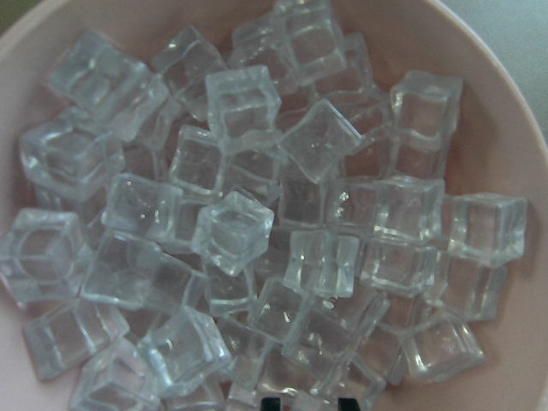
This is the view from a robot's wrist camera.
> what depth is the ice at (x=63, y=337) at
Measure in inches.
5.3 inches
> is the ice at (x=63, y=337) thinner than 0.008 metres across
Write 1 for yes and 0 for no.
0
